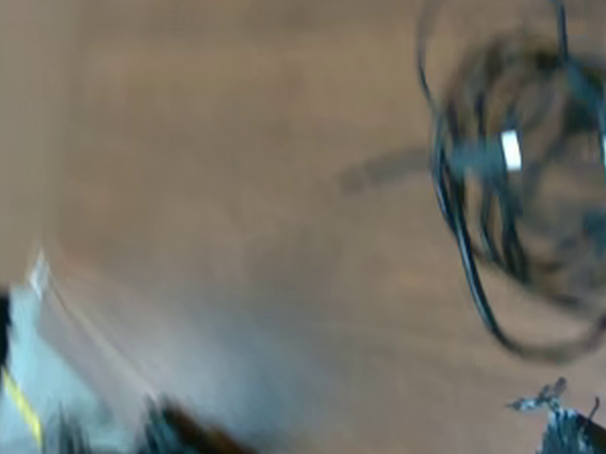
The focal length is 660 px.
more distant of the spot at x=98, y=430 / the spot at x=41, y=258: The spot at x=41, y=258.
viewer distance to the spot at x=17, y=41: 0.883 m.
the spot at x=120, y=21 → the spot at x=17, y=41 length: 0.165 m.
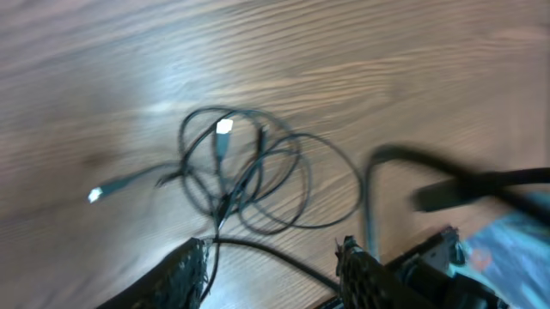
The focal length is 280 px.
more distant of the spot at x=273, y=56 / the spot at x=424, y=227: The spot at x=424, y=227.
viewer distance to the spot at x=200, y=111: 0.331 m.
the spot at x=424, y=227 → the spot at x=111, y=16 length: 0.602 m.
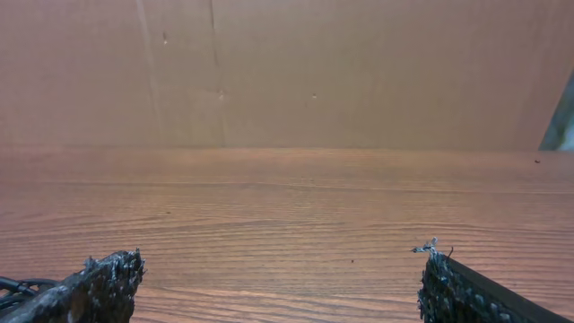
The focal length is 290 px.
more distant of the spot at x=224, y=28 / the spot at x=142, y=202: The spot at x=224, y=28.
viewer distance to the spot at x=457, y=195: 0.455 m.
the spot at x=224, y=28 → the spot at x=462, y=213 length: 0.506 m.
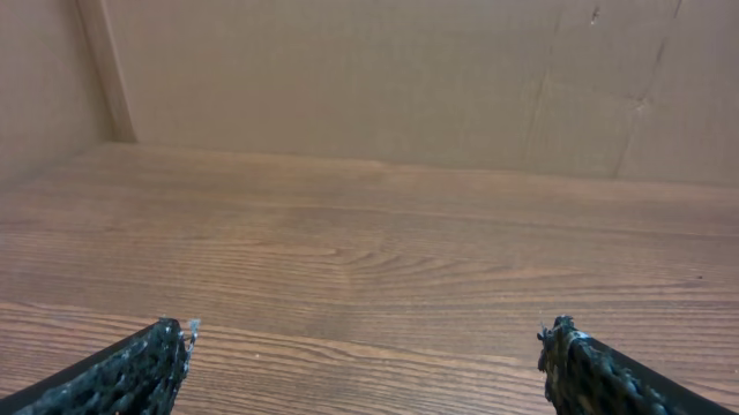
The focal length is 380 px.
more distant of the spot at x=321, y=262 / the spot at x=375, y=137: The spot at x=375, y=137.
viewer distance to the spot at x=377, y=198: 0.510 m.
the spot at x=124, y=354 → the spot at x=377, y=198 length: 0.442 m.
